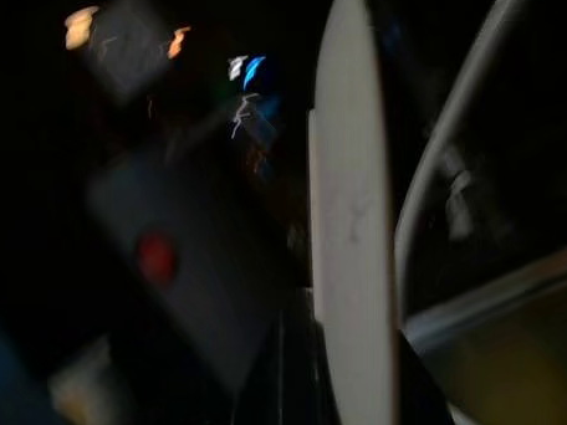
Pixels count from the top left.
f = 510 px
Question: From the camera, how far is point (x=389, y=265)? Answer in a sentence.
Answer: That's 2.4 inches.

Question: How far does the camera sit from point (x=340, y=1)? Tell me briefly.
Answer: Somewhere near 3.4 inches.

Question: What is the depth value of point (x=379, y=359)? Tell me briefly.
Answer: Looks like 2.4 inches.

